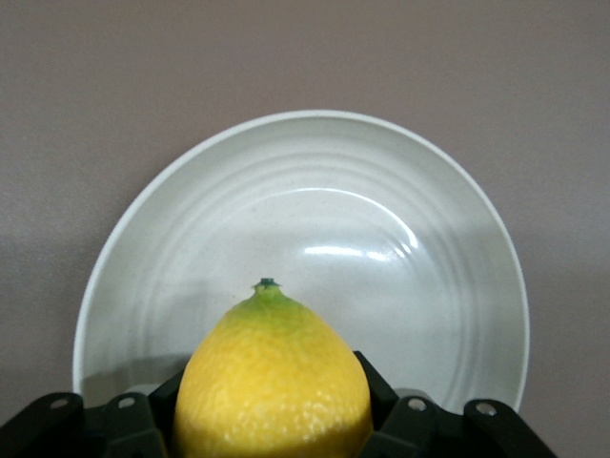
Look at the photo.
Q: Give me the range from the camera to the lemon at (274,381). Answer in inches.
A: 3.8 inches
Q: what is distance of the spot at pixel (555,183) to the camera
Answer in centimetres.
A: 21.7 centimetres
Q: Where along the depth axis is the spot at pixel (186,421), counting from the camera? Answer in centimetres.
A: 9.5 centimetres
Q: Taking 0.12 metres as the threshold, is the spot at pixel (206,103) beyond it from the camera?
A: Yes
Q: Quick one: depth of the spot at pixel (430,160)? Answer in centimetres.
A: 16.8 centimetres
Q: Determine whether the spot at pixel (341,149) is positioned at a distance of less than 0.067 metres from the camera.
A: No
